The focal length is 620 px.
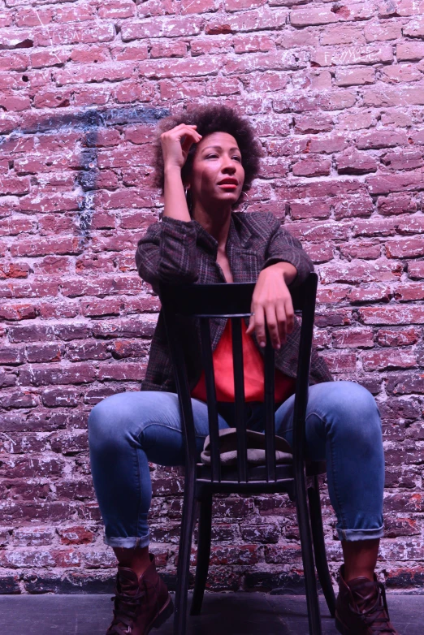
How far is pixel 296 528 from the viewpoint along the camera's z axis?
2195mm

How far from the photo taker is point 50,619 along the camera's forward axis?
1878 millimetres

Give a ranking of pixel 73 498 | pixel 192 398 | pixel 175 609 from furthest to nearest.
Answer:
pixel 73 498 > pixel 192 398 > pixel 175 609

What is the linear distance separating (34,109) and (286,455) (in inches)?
69.0

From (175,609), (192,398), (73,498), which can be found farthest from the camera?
(73,498)

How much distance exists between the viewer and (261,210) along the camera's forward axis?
2.33 meters

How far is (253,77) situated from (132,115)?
0.48m

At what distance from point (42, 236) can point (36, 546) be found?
1.15 m

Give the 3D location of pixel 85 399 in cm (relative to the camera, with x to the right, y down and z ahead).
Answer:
(-47, 30, 231)

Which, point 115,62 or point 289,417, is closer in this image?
point 289,417

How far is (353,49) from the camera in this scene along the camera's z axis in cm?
236

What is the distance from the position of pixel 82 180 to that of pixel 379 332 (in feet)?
4.13

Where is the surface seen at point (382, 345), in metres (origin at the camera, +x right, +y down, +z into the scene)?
(0.62, 0.10, 2.25)

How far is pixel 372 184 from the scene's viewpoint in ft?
7.57

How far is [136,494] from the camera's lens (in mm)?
1407

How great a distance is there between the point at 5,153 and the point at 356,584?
1981 millimetres

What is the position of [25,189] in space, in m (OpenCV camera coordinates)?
(-0.72, -0.50, 2.41)

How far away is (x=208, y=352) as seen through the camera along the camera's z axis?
1375mm

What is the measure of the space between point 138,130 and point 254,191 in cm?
51

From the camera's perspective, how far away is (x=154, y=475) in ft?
7.37

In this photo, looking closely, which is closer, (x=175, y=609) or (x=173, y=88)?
(x=175, y=609)

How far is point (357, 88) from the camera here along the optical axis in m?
2.34

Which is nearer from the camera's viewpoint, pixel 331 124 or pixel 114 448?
pixel 114 448
